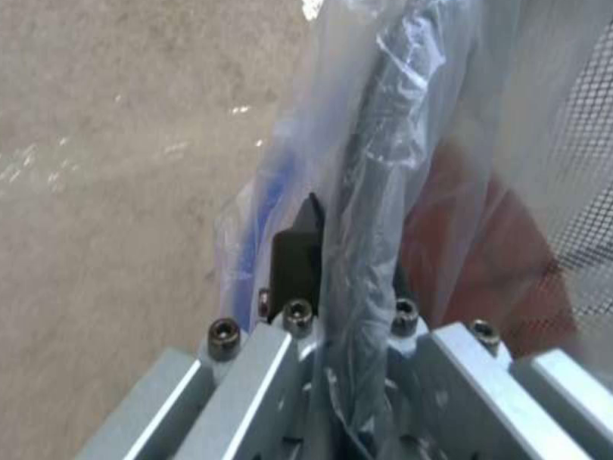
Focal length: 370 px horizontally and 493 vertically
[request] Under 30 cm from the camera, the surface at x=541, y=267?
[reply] yes
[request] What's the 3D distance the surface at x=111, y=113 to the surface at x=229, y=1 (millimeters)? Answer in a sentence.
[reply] Going straight from the surface at x=111, y=113 to the surface at x=229, y=1 covers 200 mm.
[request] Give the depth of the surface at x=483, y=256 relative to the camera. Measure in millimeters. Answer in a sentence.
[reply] In camera coordinates, the surface at x=483, y=256 has a depth of 220 mm.
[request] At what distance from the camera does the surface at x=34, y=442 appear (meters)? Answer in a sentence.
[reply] From the viewpoint of this photo, the surface at x=34, y=442 is 0.325 m away.
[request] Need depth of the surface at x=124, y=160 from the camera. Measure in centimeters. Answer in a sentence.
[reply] The surface at x=124, y=160 sits 40.1 cm from the camera.
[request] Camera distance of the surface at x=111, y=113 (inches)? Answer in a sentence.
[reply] Measured from the camera, the surface at x=111, y=113 is 16.0 in away.
